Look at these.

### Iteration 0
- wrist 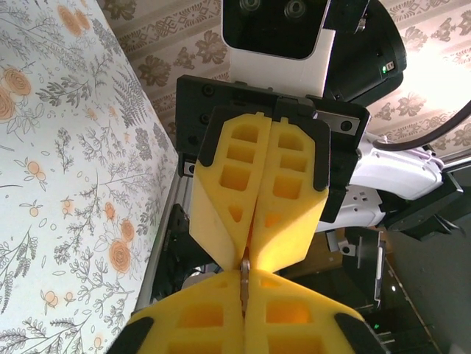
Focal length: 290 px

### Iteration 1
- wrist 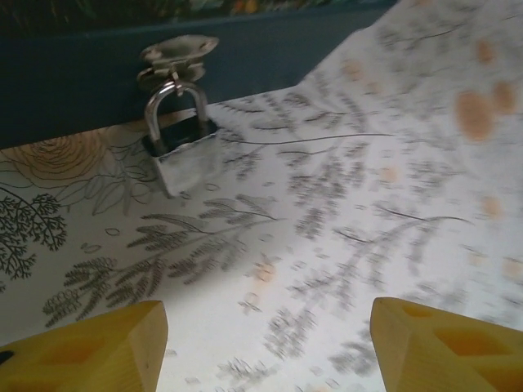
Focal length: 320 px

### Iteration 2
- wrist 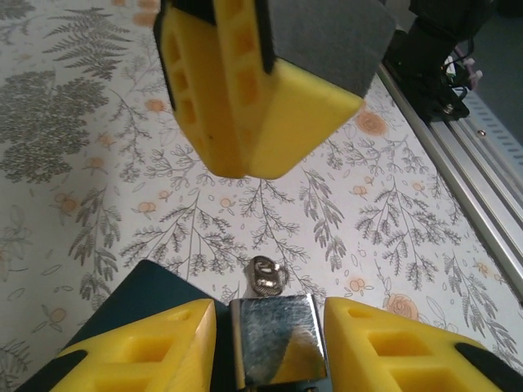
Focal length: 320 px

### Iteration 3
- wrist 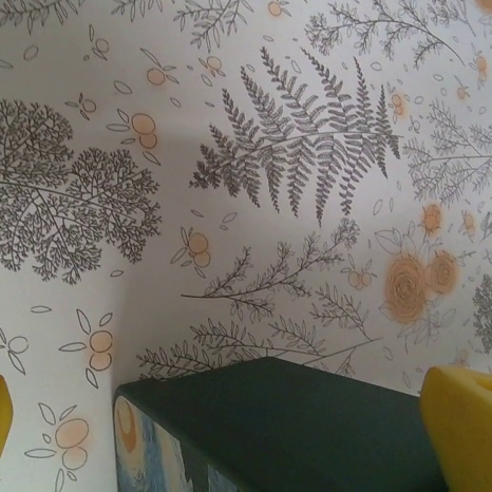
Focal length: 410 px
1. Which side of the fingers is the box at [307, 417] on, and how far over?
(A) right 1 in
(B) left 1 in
A
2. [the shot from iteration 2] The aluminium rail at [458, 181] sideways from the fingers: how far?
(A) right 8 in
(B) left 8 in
A
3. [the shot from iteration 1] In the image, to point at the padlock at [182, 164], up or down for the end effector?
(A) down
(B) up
B
